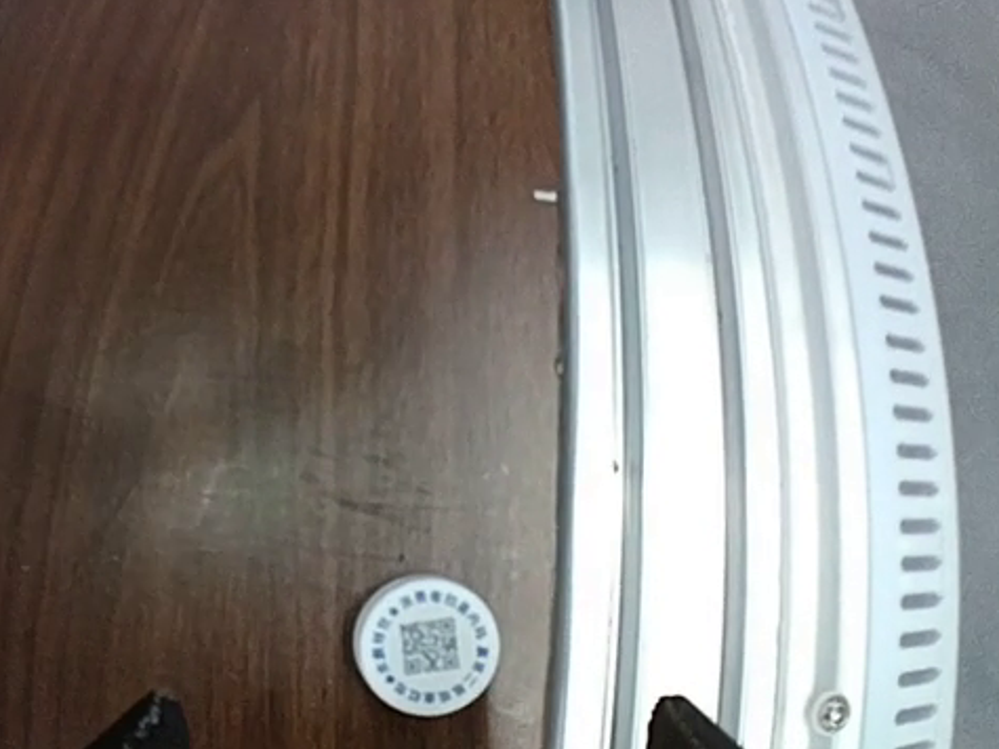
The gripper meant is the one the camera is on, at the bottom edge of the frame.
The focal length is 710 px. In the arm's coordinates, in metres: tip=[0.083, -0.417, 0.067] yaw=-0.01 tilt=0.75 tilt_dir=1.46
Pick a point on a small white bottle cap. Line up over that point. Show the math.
Small white bottle cap: pixel (425, 634)
Going straight down, the gripper lands at: (397, 698)
Gap right in the picture ≈ 0.006 m
Gap up in the picture ≈ 0.013 m
Picture right, in the arm's axes = (cos(yaw), sin(yaw)) = (cos(-0.01), sin(-0.01)) = (1.000, -0.010)
Picture up, in the arm's axes = (-sin(yaw), cos(yaw)) = (0.010, 1.000)
Move = gap right × picture right + gap up × picture up = 0.006 × (1.000, -0.010) + 0.013 × (0.010, 1.000) = (0.006, 0.013) m
New position = tip + move = (0.083, -0.417) + (0.006, 0.013) = (0.089, -0.404) m
Length of the move = √(0.006² + 0.013²) = 0.014 m
Lined up before the move (within 0.02 m)? 0.014 < 0.02, so yes
